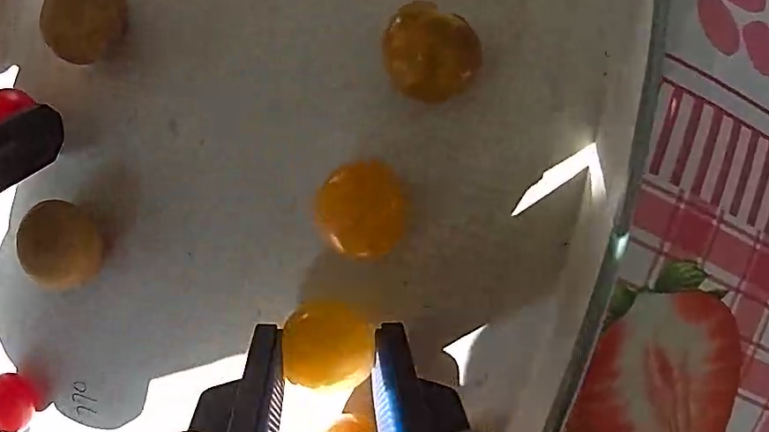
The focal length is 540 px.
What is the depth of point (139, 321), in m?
0.147
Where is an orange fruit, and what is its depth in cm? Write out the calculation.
Location: (361, 206)
Edge pixels: (340, 166), (383, 254)
Size in the image = sqrt((383 - 340)^2 + (254 - 166)^2) = 98 px
Real size: about 2.1 cm
Depth = focal length * real size / size in the image = 540 * 2.1 / 98 = 11.6 cm
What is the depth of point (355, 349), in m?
0.118
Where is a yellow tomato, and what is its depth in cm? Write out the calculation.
Location: (326, 342)
Edge pixels: (328, 300), (328, 387)
Size in the image = 387 - 300 = 87 px
Real size: about 2.0 cm
Depth = focal length * real size / size in the image = 540 * 2.0 / 87 = 12.4 cm
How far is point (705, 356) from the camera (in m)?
0.111
